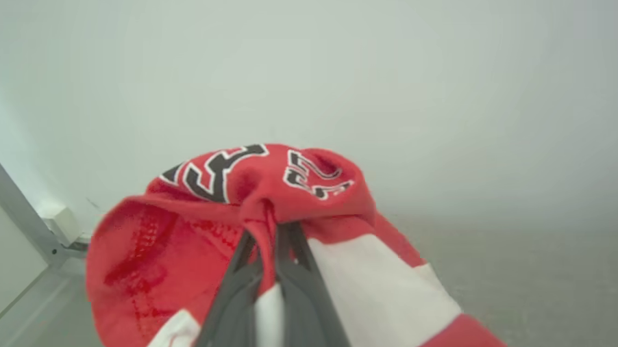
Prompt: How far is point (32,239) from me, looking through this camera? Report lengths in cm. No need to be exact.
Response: 64

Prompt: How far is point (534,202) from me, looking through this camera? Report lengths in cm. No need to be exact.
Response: 47

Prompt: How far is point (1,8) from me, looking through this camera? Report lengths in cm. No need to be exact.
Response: 50

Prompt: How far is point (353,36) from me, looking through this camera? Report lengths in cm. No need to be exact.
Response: 42

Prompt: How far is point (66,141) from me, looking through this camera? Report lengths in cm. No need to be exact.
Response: 62

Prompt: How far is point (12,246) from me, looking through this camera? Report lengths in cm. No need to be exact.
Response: 61

